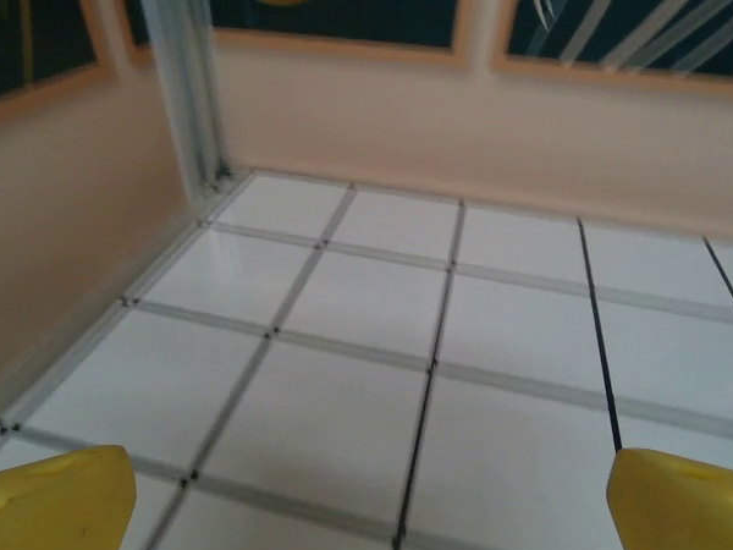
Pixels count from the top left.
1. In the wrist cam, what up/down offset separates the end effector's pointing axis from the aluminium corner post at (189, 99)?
Up 0.038 m
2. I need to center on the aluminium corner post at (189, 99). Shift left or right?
Left
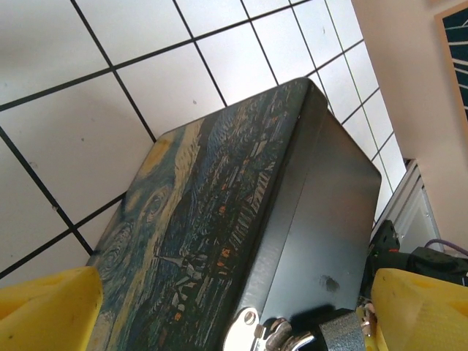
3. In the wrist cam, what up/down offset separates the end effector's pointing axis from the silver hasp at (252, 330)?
Down 0.024 m
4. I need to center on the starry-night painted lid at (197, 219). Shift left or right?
Left
